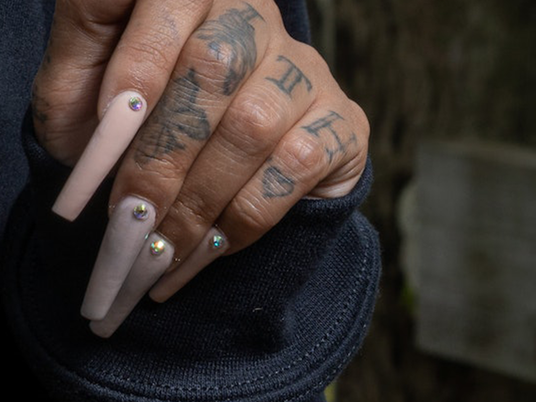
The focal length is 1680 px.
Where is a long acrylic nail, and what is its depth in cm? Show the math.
Pixel: (102, 153)
Opposite edges: (63, 217), (138, 95)
Size in pixels = sqrt((138 - 63)**2 + (217 - 95)**2) = 143 px
Physical size ~ 4.3 cm
Distance from the camera = focal length * physical size / size in pixels = 1680 * 4.3 / 143 = 50.5 cm
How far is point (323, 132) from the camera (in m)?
0.539
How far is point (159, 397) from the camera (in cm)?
56.9
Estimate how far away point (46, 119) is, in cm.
54.0
